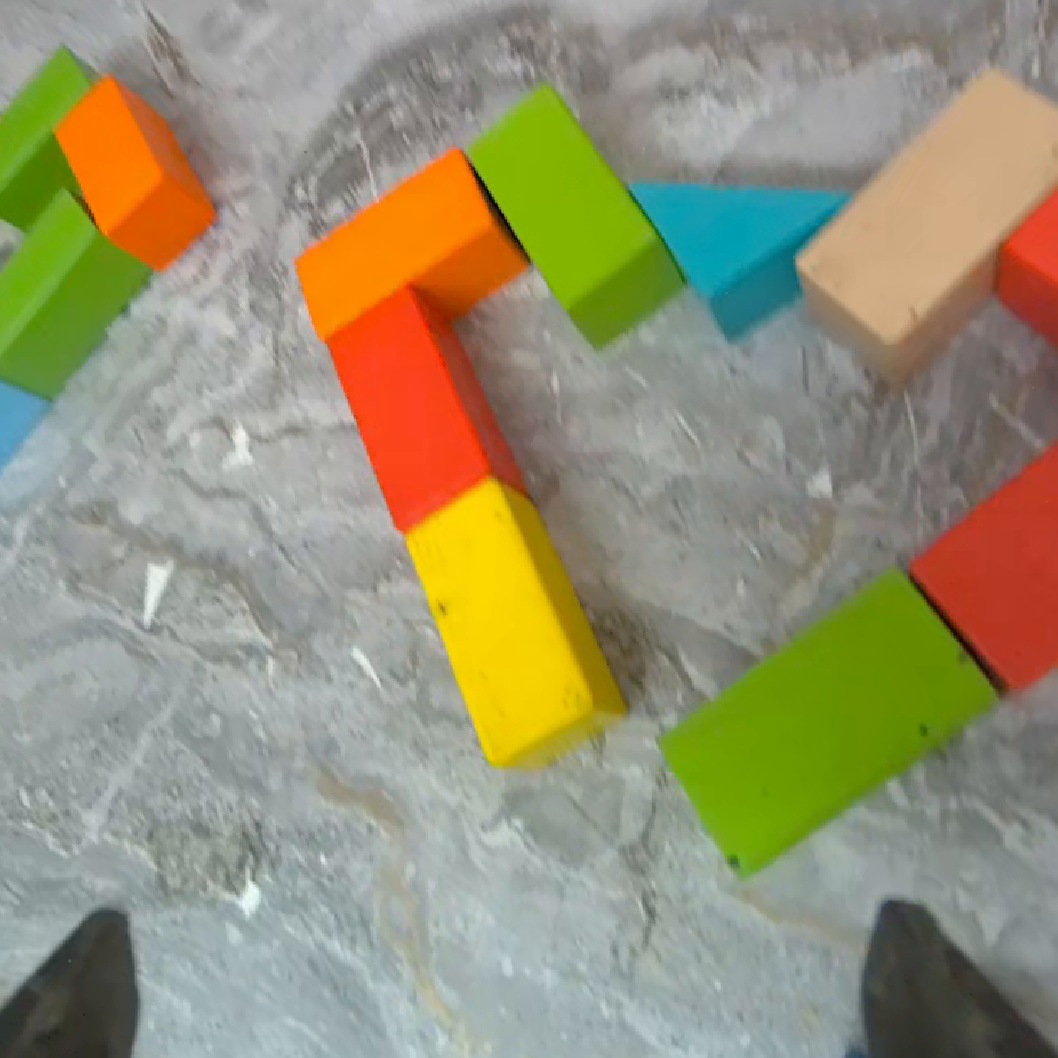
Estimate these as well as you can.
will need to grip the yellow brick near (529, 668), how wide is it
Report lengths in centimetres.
~3.2 cm

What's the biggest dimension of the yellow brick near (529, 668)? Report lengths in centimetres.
~6.1 cm

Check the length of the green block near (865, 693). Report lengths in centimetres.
~6.0 cm

